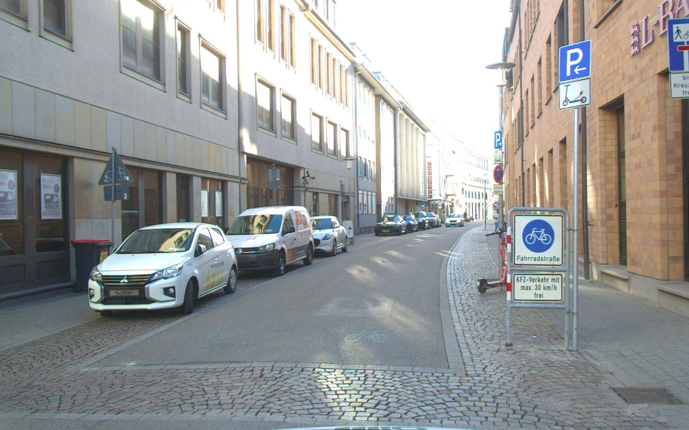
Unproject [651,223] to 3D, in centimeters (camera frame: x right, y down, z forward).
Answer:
(504, 20, 970)

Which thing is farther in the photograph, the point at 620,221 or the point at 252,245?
the point at 252,245

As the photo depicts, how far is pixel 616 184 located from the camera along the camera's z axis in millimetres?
12137

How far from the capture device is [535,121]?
2503 centimetres

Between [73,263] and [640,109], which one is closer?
[640,109]

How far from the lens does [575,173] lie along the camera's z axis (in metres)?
15.6

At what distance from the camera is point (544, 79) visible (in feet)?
72.0

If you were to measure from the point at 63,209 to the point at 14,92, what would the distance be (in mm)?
2528

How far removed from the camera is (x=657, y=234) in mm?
9455

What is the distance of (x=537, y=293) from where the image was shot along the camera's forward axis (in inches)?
272

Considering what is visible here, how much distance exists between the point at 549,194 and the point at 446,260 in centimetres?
542

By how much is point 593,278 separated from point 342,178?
87.6 ft

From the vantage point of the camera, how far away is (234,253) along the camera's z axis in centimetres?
1233

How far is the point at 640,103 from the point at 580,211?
5745 mm

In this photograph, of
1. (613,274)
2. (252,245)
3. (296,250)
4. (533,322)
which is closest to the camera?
(533,322)

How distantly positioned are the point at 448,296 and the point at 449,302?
753 mm

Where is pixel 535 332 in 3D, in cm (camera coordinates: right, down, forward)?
(246, 153, 769)

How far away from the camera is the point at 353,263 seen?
17621 mm

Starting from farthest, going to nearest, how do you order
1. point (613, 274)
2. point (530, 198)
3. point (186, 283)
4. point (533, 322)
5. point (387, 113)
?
point (387, 113), point (530, 198), point (613, 274), point (186, 283), point (533, 322)

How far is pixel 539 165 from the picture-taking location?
24.0m

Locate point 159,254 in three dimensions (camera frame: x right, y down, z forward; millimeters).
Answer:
(-3255, 700, 9889)

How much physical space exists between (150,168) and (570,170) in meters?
12.4

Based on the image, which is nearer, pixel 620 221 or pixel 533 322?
pixel 533 322
